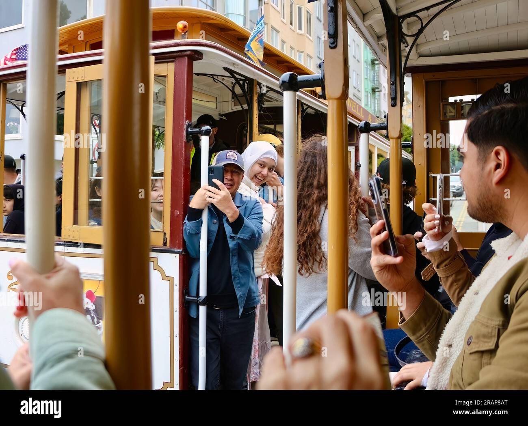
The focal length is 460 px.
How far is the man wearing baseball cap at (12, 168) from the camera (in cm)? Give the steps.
Edge pixels: (9, 155), (9, 184)
Actual size ≈ 26.8 cm
Apparent size = 184 − 155 = 29 px
Distance = focal length × actual size ÷ apparent size = 460 × 26.8 ÷ 29 = 425.1 cm
